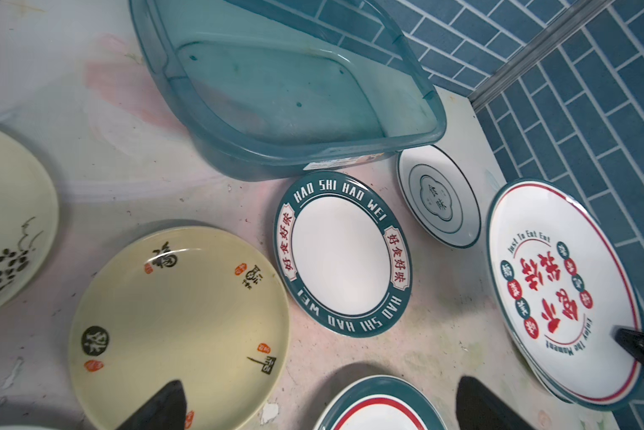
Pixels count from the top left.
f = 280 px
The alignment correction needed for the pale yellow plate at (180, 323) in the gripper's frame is 4 in to the left and 3 in down.
